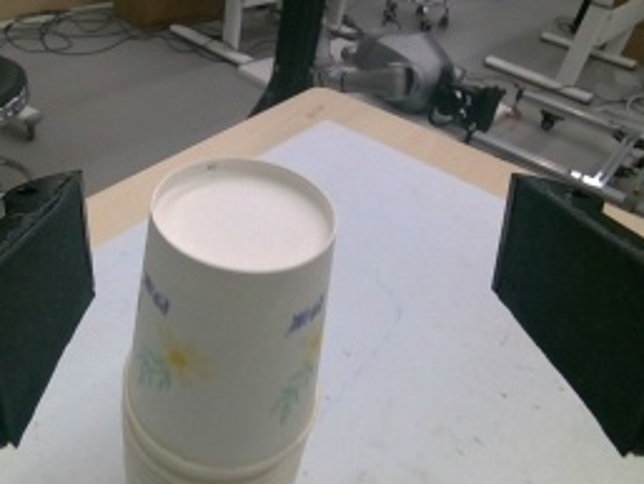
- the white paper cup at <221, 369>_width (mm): 56
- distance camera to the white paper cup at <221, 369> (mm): 154
